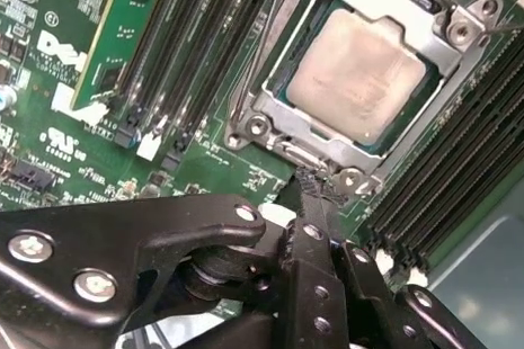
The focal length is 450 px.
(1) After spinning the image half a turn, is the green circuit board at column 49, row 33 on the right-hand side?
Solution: yes
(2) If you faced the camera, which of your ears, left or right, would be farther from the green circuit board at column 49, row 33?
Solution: left
